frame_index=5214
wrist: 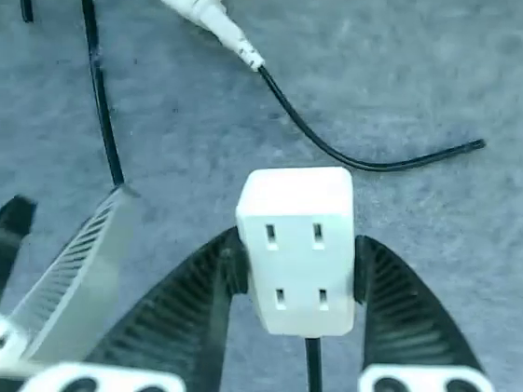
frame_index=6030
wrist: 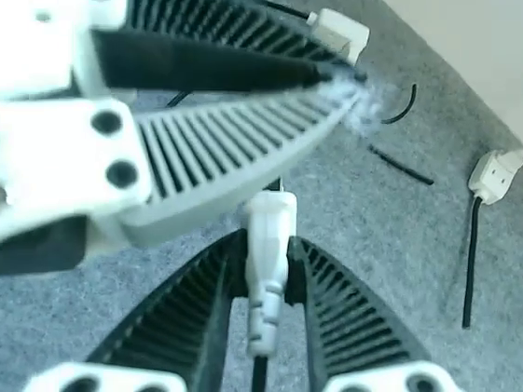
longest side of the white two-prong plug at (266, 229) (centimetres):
4.3
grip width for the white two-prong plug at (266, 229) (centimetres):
1.1
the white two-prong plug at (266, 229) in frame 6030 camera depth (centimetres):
11.7
